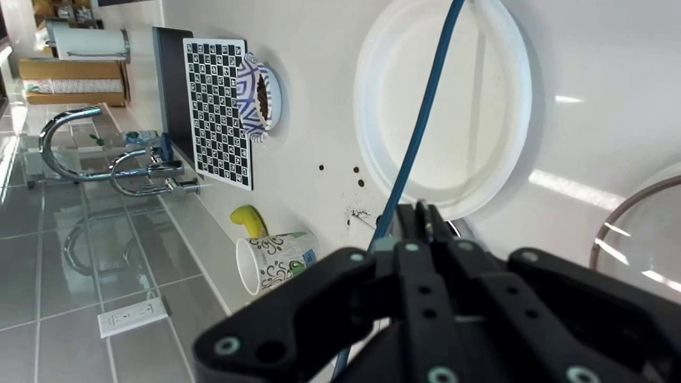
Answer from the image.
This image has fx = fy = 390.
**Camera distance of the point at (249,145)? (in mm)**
797 millimetres

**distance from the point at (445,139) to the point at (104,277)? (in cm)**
83.4 centimetres

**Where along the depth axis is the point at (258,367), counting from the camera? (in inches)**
3.4 inches

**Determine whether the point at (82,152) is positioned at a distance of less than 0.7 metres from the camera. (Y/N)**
N

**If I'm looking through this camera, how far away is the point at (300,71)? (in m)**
0.588 metres

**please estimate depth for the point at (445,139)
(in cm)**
37.9 centimetres

